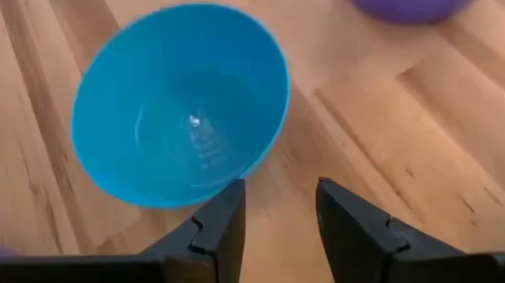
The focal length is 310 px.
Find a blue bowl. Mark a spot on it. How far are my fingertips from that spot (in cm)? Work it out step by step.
Where the fingertips would meet: pixel (284, 191), depth ≈ 10.9 cm
Blue bowl: pixel (181, 101), depth ≈ 20.6 cm
Ahead = object depth − fingertip depth = 20.6 − 10.9 = 9.7 cm
Right of the fingertips ≈ -6.0 cm
Down from the fingertips ≈ -4.5 cm
Total distance = √(ahead² + right² + down²) = √(9.7² + (-6.0)² + (-4.5)²) = 12.3 cm
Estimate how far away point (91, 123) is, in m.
0.17
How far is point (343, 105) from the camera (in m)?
0.19
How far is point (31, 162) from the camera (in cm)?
21.5
